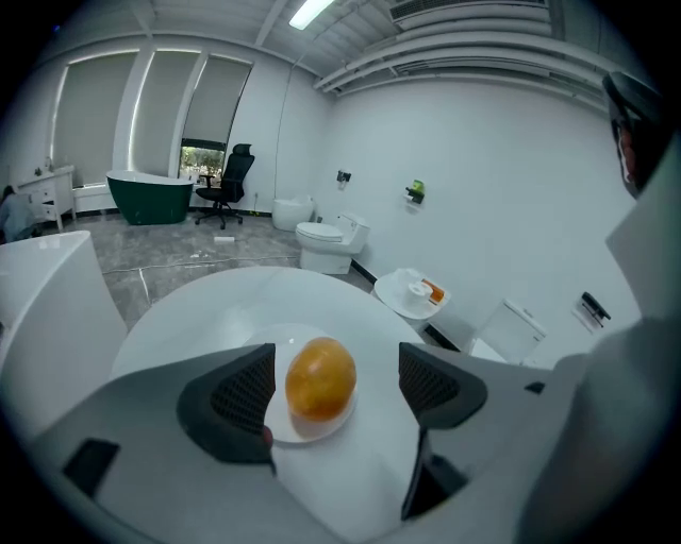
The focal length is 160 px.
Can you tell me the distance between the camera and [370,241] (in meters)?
1.840

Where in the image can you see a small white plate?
(278, 431)

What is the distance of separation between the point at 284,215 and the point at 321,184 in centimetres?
83.3

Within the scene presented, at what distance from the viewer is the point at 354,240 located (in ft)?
5.169

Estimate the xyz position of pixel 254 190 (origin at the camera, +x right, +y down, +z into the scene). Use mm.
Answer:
(-1452, -1312, 2365)

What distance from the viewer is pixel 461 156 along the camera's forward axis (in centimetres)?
102.0

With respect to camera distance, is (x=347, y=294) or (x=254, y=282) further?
(x=347, y=294)

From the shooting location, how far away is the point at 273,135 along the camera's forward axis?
2.036 m

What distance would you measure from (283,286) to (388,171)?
5.871ft

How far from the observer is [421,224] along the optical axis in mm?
1375

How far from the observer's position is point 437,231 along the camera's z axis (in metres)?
1.269

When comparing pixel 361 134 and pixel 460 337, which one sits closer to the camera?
pixel 460 337

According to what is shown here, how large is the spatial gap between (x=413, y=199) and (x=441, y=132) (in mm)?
748

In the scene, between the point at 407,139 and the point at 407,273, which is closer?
the point at 407,273

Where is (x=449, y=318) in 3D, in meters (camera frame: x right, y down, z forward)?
(0.944, 0.438, 1.201)

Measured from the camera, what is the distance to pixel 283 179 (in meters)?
2.539

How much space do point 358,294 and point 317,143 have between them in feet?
10.493

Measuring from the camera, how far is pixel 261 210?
8.556 feet
